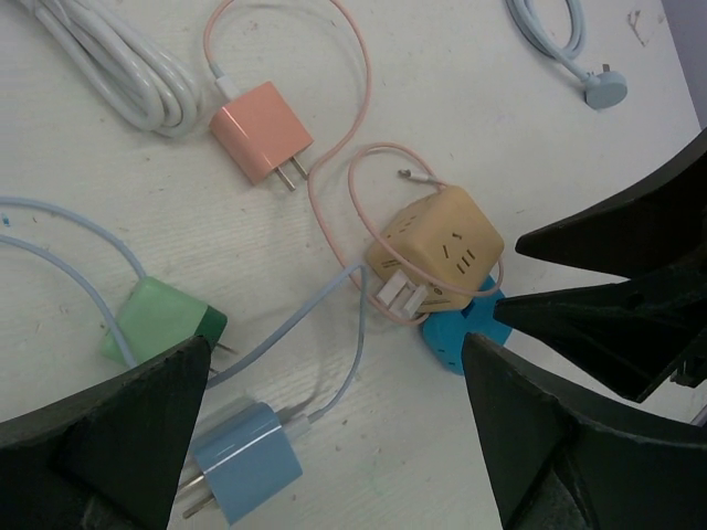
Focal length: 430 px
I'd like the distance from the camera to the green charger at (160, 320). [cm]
20
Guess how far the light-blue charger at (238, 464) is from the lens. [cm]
20
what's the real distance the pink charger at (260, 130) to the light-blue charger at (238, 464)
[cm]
17
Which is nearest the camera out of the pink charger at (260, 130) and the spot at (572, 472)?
spot at (572, 472)
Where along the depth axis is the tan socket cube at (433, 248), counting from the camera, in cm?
24
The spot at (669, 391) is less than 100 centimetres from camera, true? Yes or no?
yes
